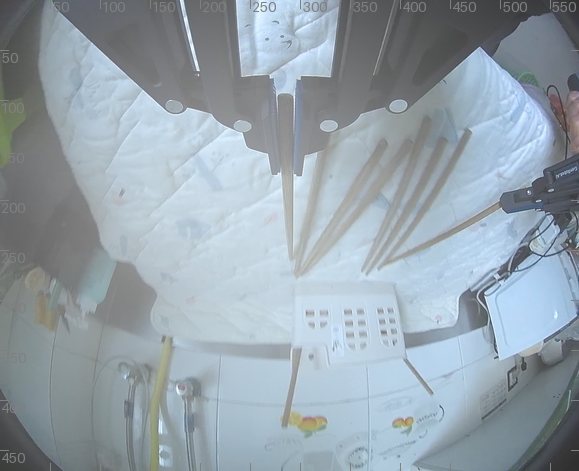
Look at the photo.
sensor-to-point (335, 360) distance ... 27.9 centimeters
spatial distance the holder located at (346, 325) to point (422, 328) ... 30.2 centimeters
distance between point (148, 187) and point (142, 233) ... 8.7 centimeters
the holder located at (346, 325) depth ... 31.6 centimeters
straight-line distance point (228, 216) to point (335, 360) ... 25.1 centimeters
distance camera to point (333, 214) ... 23.1 centimeters
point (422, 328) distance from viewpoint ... 45.2 centimeters
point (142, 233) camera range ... 25.0 centimeters
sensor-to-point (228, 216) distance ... 23.3 centimeters
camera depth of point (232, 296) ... 41.1 centimeters
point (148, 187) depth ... 19.7 centimeters
